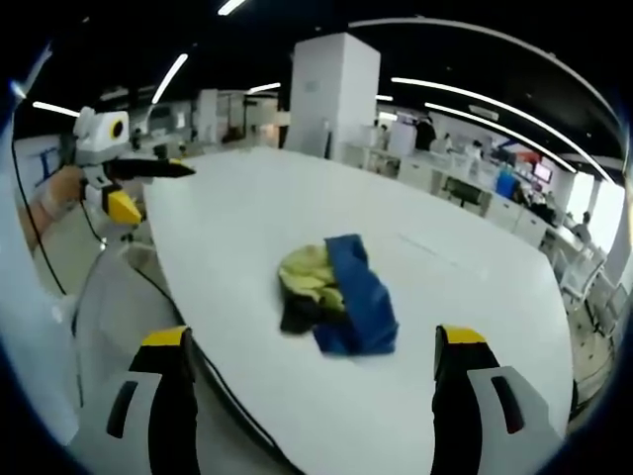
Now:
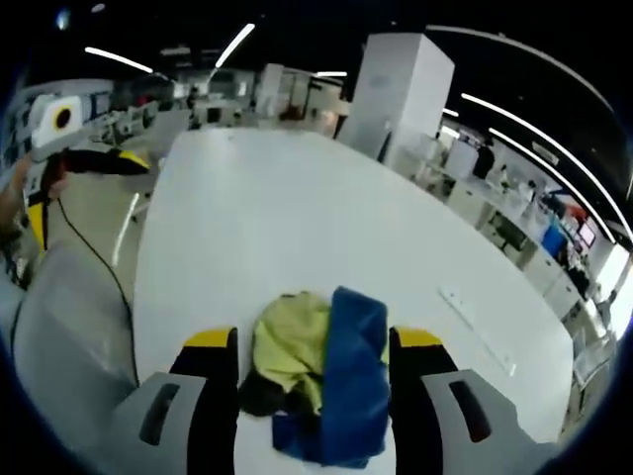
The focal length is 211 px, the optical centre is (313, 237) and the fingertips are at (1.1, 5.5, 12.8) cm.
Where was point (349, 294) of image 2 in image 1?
[333, 238]
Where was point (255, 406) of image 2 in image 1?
[299, 321]
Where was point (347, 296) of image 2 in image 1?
[332, 238]
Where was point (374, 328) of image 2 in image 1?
[357, 248]
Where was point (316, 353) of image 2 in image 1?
[326, 270]
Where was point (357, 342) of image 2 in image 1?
[350, 257]
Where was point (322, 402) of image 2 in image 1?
[343, 296]
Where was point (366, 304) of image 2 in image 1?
[346, 237]
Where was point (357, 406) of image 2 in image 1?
[366, 293]
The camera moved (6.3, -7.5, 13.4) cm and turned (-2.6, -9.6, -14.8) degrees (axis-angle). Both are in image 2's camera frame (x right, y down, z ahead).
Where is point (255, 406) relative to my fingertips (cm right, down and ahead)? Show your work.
Match in image 1: (299, 321)
Lens distortion: too large to triangulate
Estimated depth ≈ 17.9 cm
Right of the camera ≈ -6.7 cm
Down from the camera ≈ 19.5 cm
Offset = (right, down, depth) − fingertips = (-6.7, 19.5, 17.9) − (1.1, 5.5, 12.8) = (-7.8, 14.0, 5.1) cm
Between the fingers? no
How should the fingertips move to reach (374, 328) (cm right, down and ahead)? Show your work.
Match in image 1: (357, 248)
Lens distortion: too large to triangulate
Estimated depth ≈ 21.9 cm
Right of the camera ≈ 7.0 cm
Down from the camera ≈ 10.4 cm
Offset = (right, down, depth) − fingertips = (7.0, 10.4, 21.9) − (1.1, 5.5, 12.8) = (5.9, 4.9, 9.1) cm
Between the fingers? no
